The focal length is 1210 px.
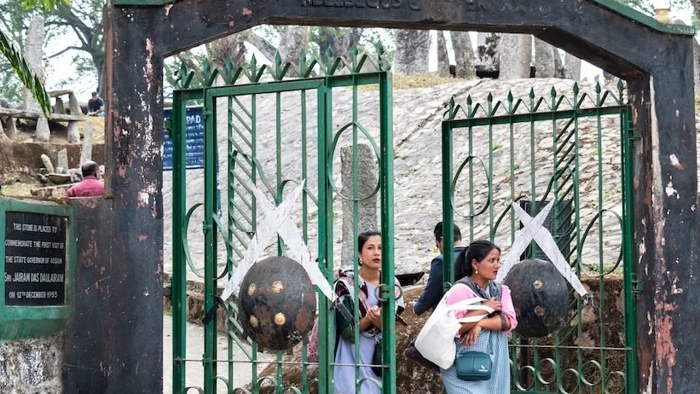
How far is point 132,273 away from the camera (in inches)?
244

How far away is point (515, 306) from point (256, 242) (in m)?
1.98

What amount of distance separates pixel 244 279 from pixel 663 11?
3.05 m

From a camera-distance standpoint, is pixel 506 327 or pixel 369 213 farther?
pixel 369 213

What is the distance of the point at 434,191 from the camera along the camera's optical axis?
15393mm

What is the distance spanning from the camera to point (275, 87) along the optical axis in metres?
6.32

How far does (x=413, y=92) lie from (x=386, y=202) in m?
13.5

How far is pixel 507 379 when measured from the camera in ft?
22.8

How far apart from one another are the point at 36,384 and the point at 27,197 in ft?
2.98

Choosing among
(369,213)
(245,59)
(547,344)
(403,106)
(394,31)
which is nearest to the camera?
(547,344)

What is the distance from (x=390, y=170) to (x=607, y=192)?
751 centimetres

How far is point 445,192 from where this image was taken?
7.92 meters

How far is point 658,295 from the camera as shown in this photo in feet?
23.0

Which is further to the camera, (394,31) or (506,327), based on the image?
(394,31)

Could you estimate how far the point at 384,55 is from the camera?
20.5 feet

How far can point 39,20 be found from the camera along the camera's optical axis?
32228mm

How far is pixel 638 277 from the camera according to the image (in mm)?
7167

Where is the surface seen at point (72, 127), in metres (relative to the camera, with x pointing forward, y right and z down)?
(22.52, -5.13, -1.29)

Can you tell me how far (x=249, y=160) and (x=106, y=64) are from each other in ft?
3.02

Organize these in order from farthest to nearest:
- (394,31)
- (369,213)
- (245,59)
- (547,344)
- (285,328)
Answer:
(394,31)
(245,59)
(369,213)
(547,344)
(285,328)

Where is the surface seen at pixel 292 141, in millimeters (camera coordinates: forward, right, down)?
(18533, -873, -841)

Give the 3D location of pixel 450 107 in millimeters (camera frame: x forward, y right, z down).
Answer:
(8064, 671, -594)
